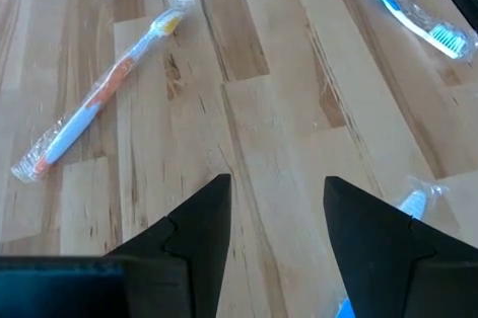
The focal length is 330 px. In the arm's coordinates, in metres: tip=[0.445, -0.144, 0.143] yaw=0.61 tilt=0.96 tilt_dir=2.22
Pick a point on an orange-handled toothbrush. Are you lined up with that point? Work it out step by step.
Orange-handled toothbrush: at (104, 94)
Going straight down, the gripper lands at: (276, 276)
Gap right in the picture: about -0.138 m
Gap up in the picture: about 0.140 m
Picture right, in the arm's axes = (cos(yaw), sin(yaw)) = (cos(0.61), sin(0.61)) = (0.820, 0.573)
Picture up, in the arm's axes = (-sin(yaw), cos(yaw)) = (-0.573, 0.820)
Move = gap right * picture right + gap up * picture up = -0.138 * (0.820, 0.573) + 0.140 * (-0.573, 0.820) = (-0.193, 0.036) m
New position = tip + move = (0.445, -0.144) + (-0.193, 0.036) = (0.252, -0.108) m
Length of the move = sqrt((-0.193)^2 + 0.036^2) = 0.196 m
Lined up (within 0.02 m)? 0.196 >= 0.02, so no
